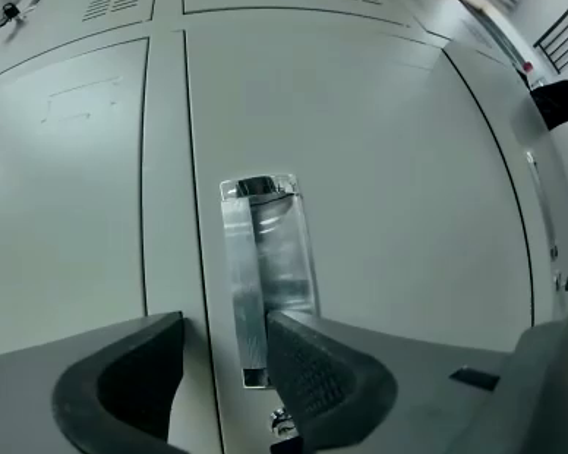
[request] In the actual world, the handle located at 262,246 is how far from the point at 95,18? In centimeters, please. Round it. Answer in a sentence.
[reply] The handle located at 262,246 and the point at 95,18 are 30 centimetres apart.
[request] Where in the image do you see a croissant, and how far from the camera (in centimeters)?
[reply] This image doesn't seem to have a croissant in it.
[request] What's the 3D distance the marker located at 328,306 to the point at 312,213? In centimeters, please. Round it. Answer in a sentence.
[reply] There isn't a marker in this view.
